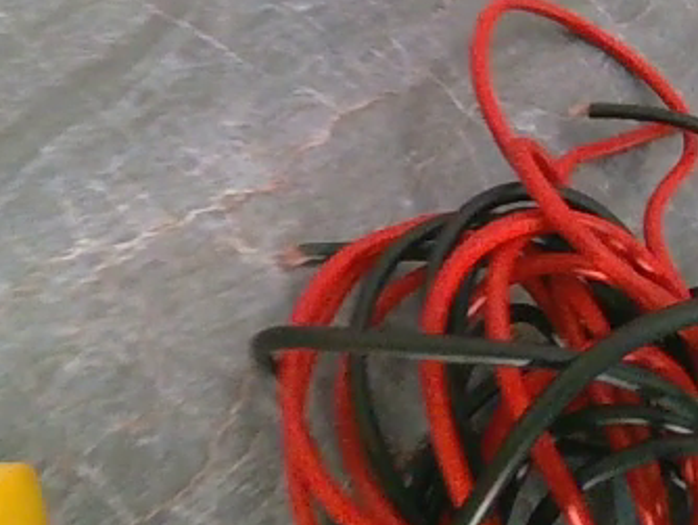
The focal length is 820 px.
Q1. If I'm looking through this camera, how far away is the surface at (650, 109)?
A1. Approx. 17.2 centimetres

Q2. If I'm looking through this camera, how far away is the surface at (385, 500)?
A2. Approx. 12.3 centimetres

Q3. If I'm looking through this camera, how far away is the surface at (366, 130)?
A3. Approx. 15.7 centimetres

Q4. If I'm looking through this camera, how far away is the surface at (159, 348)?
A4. Approx. 13.8 centimetres

